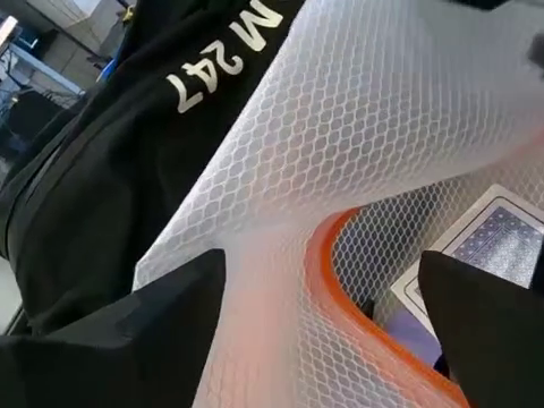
Need depth of the spot at pixel <257, 143> from the camera. Round it. Tell me briefly.
Depth: 11 centimeters.
How far back from the lens is the spot at pixel <230, 342>? Round it. Tell me briefly.
Roughly 12 centimeters.
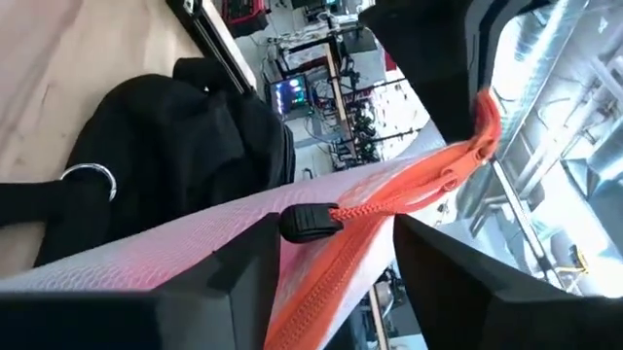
Need depth of the spot at pixel <437, 113> from the camera. Round it. Tell me briefly.
Depth: 15 centimeters.
How far back from the lens is the spot at pixel <33, 126>? Round it. Tell me briefly.
Roughly 22 centimeters.
